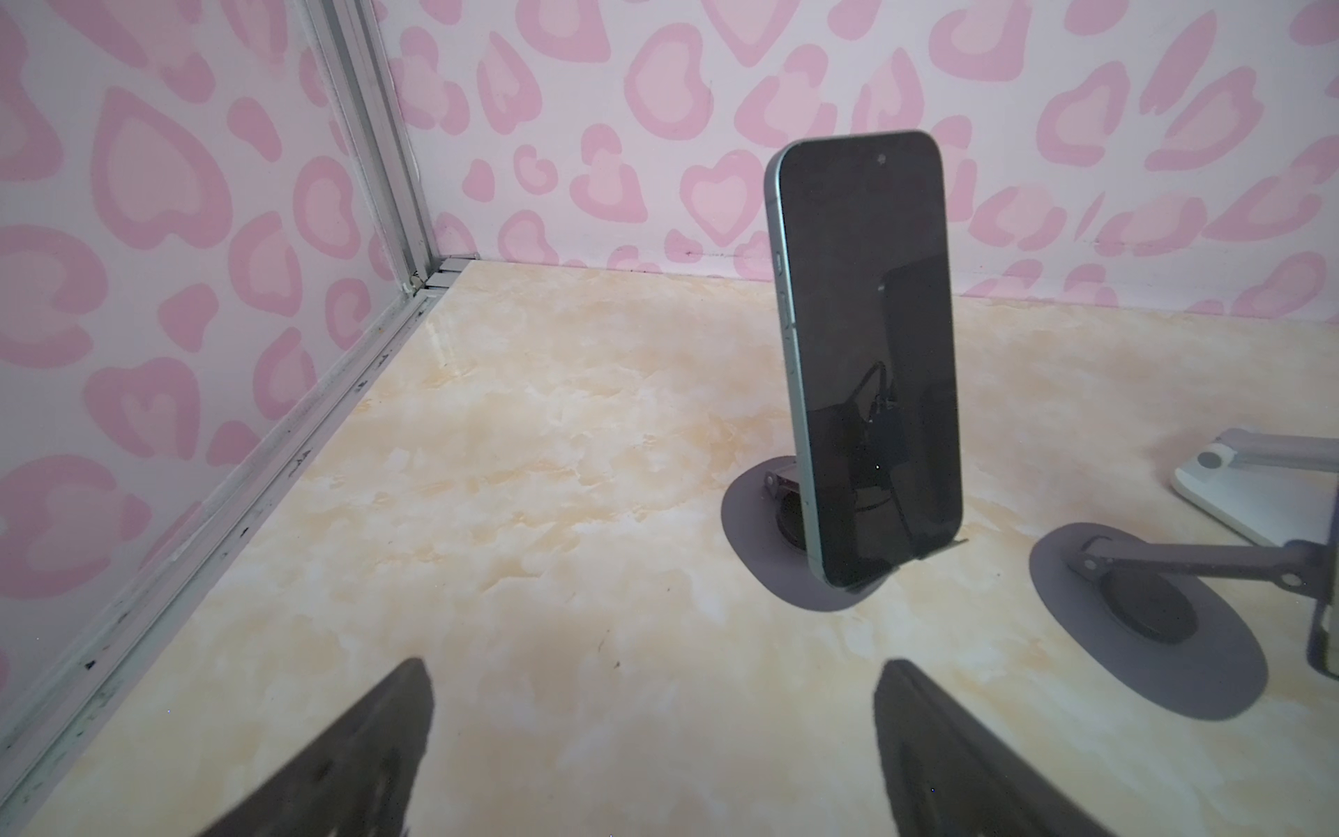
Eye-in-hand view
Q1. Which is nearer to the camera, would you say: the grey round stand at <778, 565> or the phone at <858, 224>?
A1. The phone, I think.

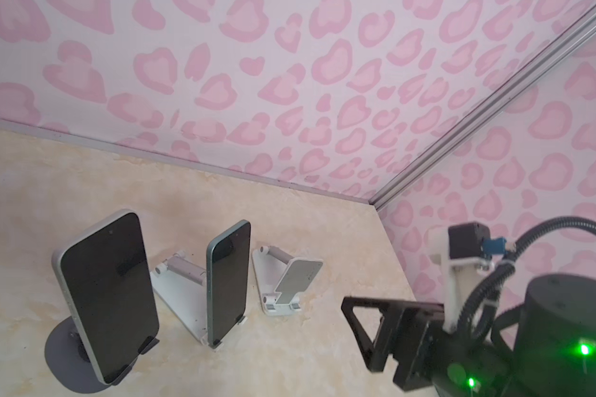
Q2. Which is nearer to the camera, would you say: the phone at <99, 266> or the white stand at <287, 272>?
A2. The phone, I think.

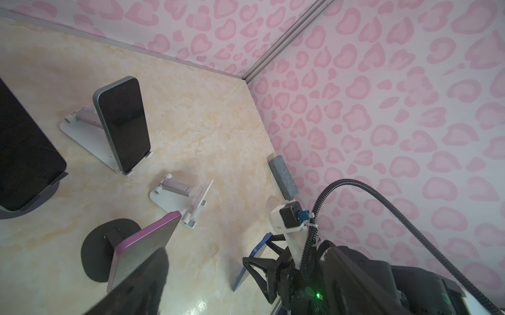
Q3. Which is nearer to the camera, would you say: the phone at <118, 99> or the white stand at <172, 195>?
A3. The phone, I think.

